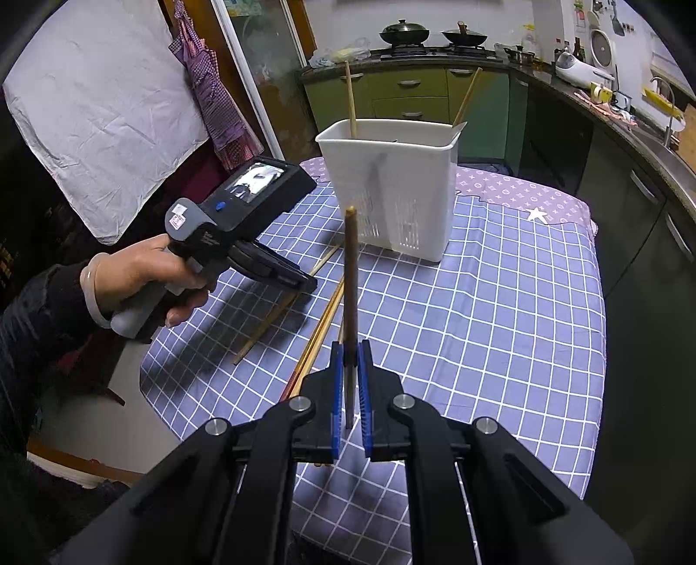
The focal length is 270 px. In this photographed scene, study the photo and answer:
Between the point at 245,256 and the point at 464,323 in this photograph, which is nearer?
the point at 245,256

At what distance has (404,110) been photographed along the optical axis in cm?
137.5

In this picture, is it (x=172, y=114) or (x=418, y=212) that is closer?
(x=418, y=212)

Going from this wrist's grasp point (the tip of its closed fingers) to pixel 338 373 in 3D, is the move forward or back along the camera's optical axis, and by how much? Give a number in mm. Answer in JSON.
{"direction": "back", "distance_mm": 32}

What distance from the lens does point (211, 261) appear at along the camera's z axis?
19.2 centimetres

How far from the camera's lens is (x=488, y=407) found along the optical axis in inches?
8.27

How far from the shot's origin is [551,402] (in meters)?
0.190

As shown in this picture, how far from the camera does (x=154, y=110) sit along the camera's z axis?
0.711 meters

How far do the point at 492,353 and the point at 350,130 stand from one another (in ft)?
0.962

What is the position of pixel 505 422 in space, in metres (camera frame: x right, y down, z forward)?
(0.151, 0.127, 0.196)

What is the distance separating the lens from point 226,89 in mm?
902

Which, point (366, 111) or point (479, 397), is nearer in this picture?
point (479, 397)

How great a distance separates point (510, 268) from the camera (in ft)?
0.953

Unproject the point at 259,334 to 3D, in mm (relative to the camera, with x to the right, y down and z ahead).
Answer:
(-107, 57, 317)

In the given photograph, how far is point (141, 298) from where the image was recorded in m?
0.181

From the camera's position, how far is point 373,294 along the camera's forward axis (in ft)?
1.031

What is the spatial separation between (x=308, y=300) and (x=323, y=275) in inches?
1.60

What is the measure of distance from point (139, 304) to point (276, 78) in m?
1.461

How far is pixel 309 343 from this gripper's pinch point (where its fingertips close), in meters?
0.166

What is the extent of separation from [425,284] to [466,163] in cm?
172.6

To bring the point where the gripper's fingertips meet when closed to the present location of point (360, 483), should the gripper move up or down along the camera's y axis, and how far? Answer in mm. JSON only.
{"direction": "down", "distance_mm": 142}

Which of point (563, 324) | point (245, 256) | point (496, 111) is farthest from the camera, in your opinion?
point (496, 111)

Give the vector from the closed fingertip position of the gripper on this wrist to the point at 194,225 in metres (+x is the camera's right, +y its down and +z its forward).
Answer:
(-0.110, -0.081, 0.038)

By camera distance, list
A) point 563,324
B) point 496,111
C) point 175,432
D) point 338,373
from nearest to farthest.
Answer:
1. point 338,373
2. point 563,324
3. point 175,432
4. point 496,111

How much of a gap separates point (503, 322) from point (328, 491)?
249mm

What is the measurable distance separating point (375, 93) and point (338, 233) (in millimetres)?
1441

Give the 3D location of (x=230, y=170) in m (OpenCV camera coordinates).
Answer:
(-0.632, -0.644, 1.275)
